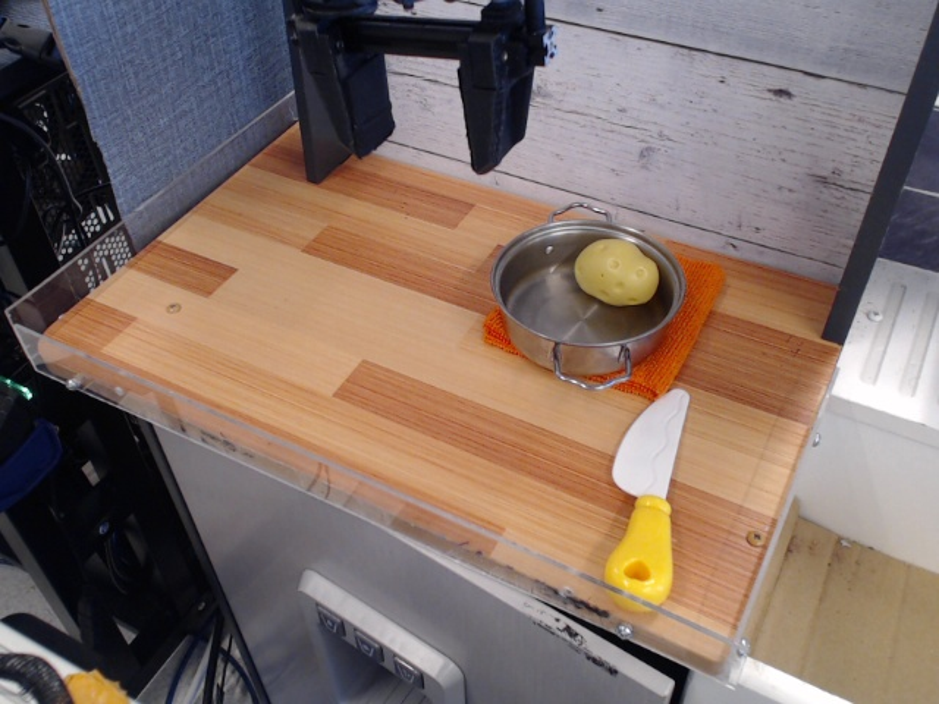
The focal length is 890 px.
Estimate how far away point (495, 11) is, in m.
0.279
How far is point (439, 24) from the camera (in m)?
0.296
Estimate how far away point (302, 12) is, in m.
0.316
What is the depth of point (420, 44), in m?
0.299
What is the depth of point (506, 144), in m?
0.318
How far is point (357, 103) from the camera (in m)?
0.326
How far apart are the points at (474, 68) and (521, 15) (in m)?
0.024
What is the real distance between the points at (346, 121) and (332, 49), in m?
0.027
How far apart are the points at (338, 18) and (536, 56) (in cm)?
7.7
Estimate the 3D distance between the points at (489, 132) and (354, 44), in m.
0.059
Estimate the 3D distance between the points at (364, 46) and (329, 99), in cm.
2.3
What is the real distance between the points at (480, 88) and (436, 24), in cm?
2.9
